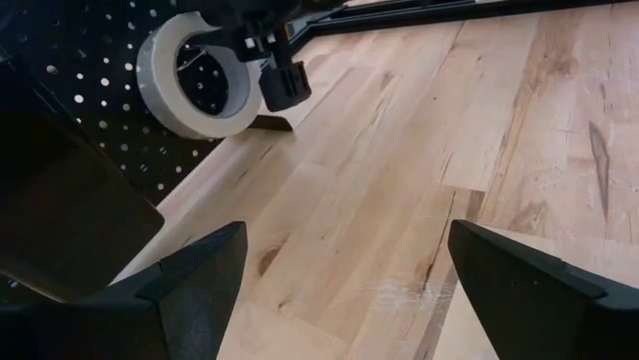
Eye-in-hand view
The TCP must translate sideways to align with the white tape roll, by thirteen centimetres left.
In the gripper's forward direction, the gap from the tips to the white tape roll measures eighteen centimetres.
